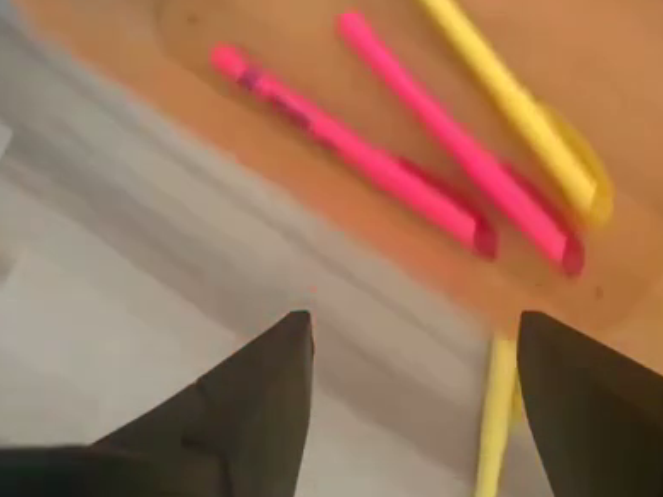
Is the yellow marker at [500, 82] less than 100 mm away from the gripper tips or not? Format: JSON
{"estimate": false}
